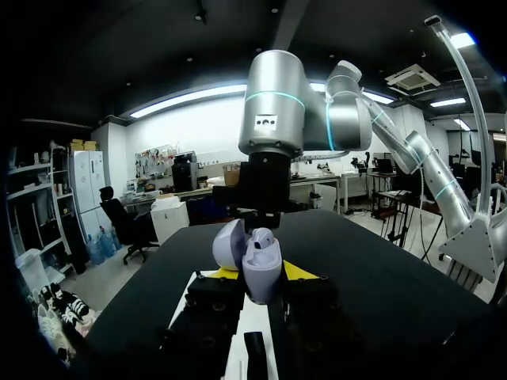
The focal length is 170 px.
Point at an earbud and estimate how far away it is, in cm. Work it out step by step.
Location: (263, 237)
Endpoints: (253, 241), (272, 232)
Span in pixels = √((272 − 253)² + (241 − 232)²) = 21 px
True span ≈ 1.4 cm
Depth = focal length × true span ÷ span in pixels = 170 × 1.4 ÷ 21 = 11.3 cm
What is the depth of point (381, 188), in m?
2.873
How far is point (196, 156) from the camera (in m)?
2.907
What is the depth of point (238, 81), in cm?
233.5
